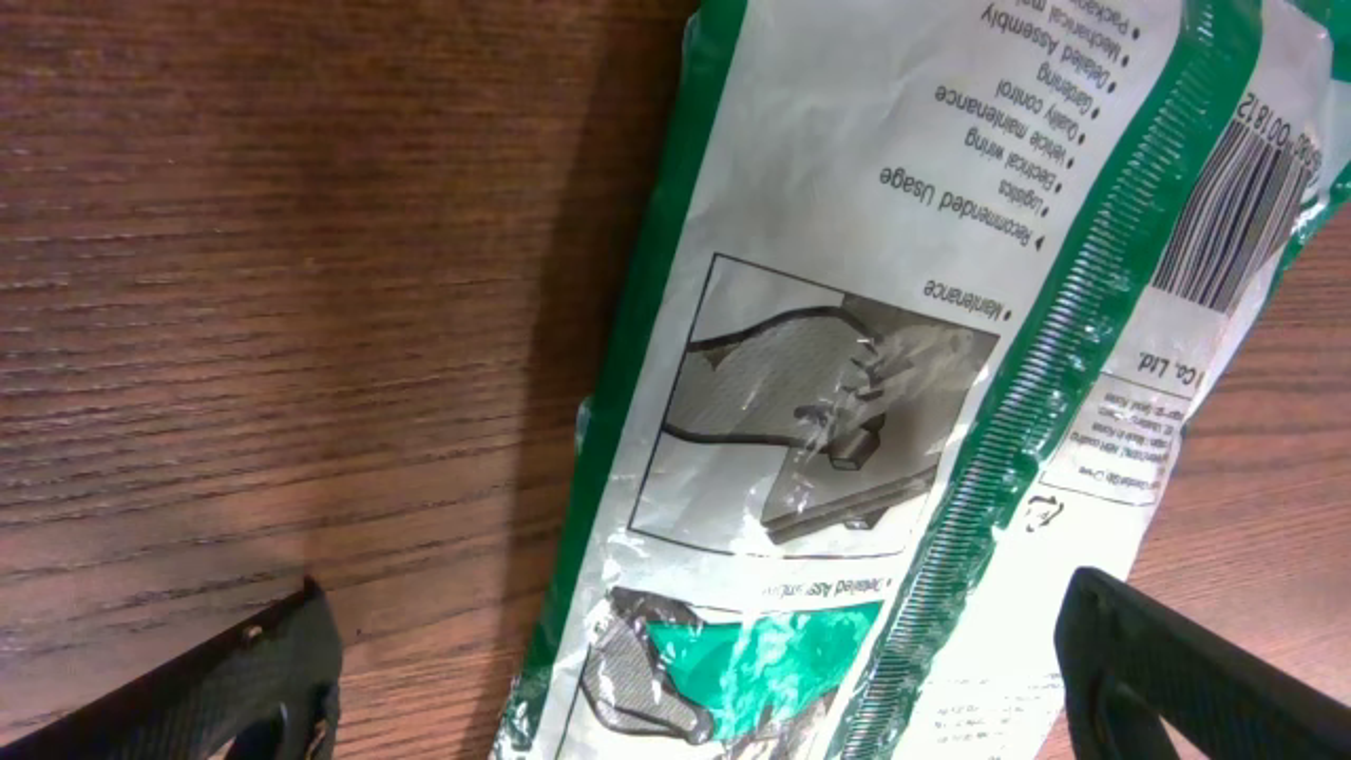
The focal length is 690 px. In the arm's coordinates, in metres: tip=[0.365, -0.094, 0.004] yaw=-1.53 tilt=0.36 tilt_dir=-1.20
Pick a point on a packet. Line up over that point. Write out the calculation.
Packet: at (997, 197)
Spot straight below the gripper: (663, 608)
Offset right in the picture ≈ 0.048 m
Offset up in the picture ≈ 0.056 m
Picture right, in the arm's axes = (cos(yaw), sin(yaw)) = (cos(-1.53), sin(-1.53)) = (0.041, -0.999)
Picture up, in the arm's axes = (-sin(yaw), cos(yaw)) = (0.999, 0.041)
Move = offset right × picture right + offset up × picture up = 0.048 × (0.041, -0.999) + 0.056 × (0.999, 0.041) = (0.058, -0.046) m
Target = tip + move = (0.365, -0.094) + (0.058, -0.046) = (0.423, -0.140) m
Length of the move = √(0.058² + (-0.046)²) = 0.074 m
Lined up before moving (within 0.02 m)? 0.074 ≥ 0.02, so no
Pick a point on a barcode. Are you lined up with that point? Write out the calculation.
Barcode: at (1235, 222)
Spot straight below the gripper: (663, 608)
Offset right in the picture ≈ 0.101 m
Offset up in the picture ≈ 0.051 m
Picture right, in the arm's axes = (cos(yaw), sin(yaw)) = (cos(-1.53), sin(-1.53)) = (0.041, -0.999)
Picture up, in the arm's axes = (-sin(yaw), cos(yaw)) = (0.999, 0.041)
Move = offset right × picture right + offset up × picture up = 0.101 × (0.041, -0.999) + 0.051 × (0.999, 0.041) = (0.055, -0.099) m
Target = tip + move = (0.365, -0.094) + (0.055, -0.099) = (0.420, -0.193) m
Length of the move = √(0.055² + (-0.099)²) = 0.113 m
Lined up (within 0.02 m)? 0.113 ≥ 0.02, so no
